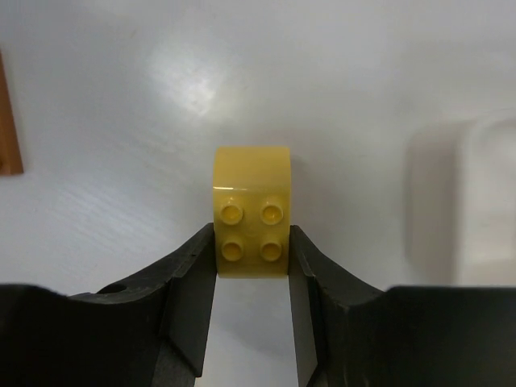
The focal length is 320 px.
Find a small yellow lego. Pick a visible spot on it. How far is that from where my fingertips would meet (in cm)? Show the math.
Where the fingertips would meet: at (252, 231), depth ≈ 14.9 cm
Small yellow lego: at (251, 213), depth ≈ 13.7 cm
Forward = object depth - fingertip depth = 13.7 - 14.9 = -1.2 cm
Right of the fingertips ≈ 0.0 cm
Down from the fingertips ≈ -1.0 cm
Distance = √(forward² + right² + down²) = √((-1.2)² + 0.0² + (-1.0)²) = 1.6 cm
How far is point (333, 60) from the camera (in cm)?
16.7
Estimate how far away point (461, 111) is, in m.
0.177
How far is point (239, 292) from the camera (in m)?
0.190
